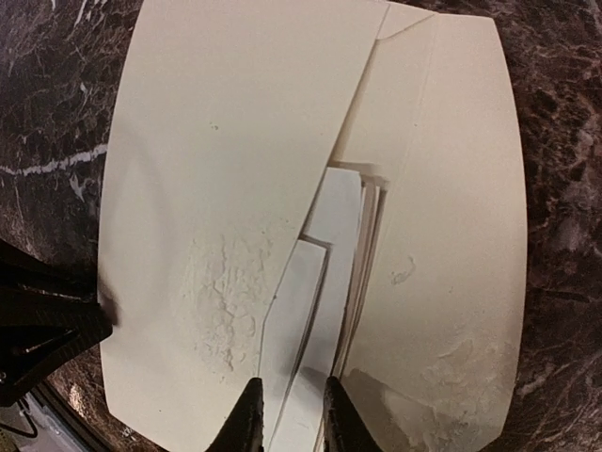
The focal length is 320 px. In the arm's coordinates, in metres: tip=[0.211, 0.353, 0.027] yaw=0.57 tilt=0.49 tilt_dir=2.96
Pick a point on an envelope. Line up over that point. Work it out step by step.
Envelope: pixel (241, 94)
Spot straight below the gripper: (305, 373)
Error right in the picture ~ -0.022 m
Error up in the picture ~ 0.095 m
Picture right, in the arm's axes = (cos(yaw), sin(yaw)) = (cos(0.57), sin(0.57)) = (0.842, 0.540)
Picture up, in the arm's axes = (-sin(yaw), cos(yaw)) = (-0.540, 0.842)
Move = error right * picture right + error up * picture up = -0.022 * (0.842, 0.540) + 0.095 * (-0.540, 0.842) = (-0.070, 0.068) m
Goal = tip + move = (0.211, 0.353) + (-0.070, 0.068) = (0.141, 0.421) m
Distance to move = sqrt((-0.070)**2 + 0.068**2) = 0.098 m
Already lined up (within 0.02 m)? 0.098 >= 0.02, so no
